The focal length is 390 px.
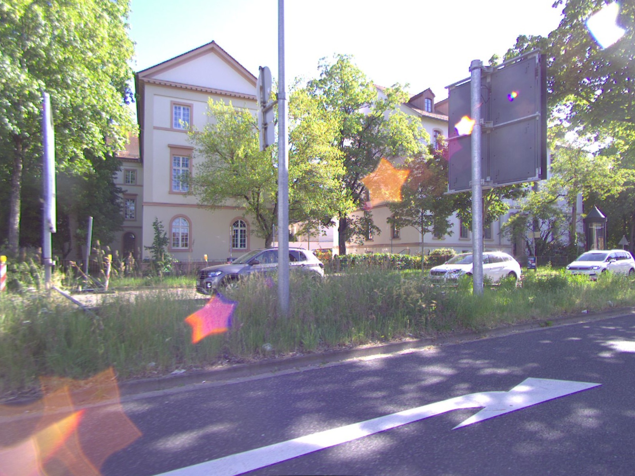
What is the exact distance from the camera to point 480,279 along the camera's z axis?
1084 centimetres

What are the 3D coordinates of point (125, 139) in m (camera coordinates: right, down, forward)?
(-8.72, -4.31, 17.81)

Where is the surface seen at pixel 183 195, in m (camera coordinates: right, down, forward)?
(-9.19, -2.80, 26.79)

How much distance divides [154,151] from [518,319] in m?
24.9

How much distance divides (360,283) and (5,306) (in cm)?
471

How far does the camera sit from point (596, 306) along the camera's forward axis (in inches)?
348

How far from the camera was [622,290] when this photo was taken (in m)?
10.1

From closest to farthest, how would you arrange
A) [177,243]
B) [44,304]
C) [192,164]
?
[44,304]
[192,164]
[177,243]

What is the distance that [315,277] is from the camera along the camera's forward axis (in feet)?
23.7

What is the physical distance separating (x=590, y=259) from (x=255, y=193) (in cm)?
1886

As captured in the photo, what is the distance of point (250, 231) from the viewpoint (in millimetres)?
28600

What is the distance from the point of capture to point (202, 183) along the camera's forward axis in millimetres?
23793

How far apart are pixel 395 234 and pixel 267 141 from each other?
33.5 meters

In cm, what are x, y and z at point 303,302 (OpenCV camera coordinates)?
(-21, 91, 576)

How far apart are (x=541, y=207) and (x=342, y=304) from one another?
3757 centimetres

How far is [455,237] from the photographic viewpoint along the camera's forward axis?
38378 millimetres

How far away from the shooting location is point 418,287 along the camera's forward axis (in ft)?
22.9

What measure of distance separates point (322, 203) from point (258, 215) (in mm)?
4879

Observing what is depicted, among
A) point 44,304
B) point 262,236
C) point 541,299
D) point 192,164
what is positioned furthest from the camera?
point 262,236

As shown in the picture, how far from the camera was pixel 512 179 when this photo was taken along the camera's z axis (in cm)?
871

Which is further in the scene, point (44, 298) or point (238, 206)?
point (238, 206)

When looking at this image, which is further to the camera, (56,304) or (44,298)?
(44,298)

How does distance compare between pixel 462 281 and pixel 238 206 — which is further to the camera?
pixel 238 206
